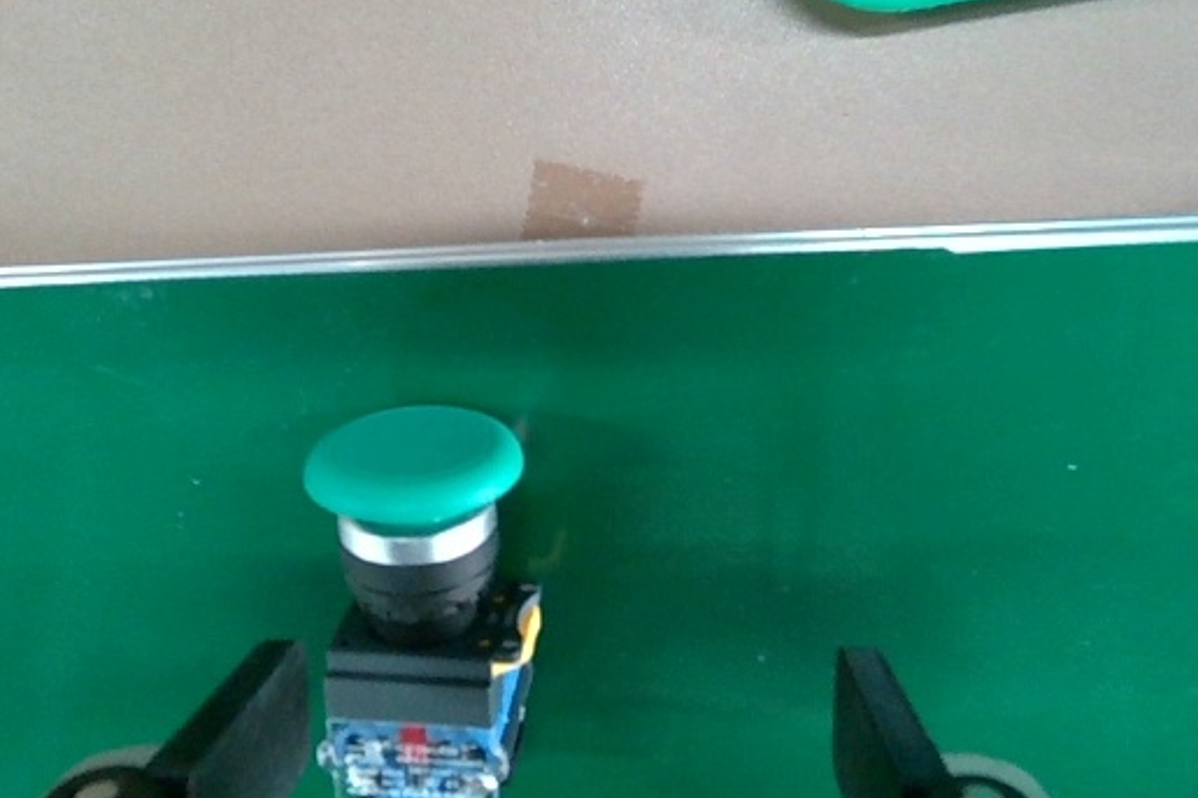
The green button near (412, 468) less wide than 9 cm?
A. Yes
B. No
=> A. Yes
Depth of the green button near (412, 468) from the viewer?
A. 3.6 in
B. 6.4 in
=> B. 6.4 in
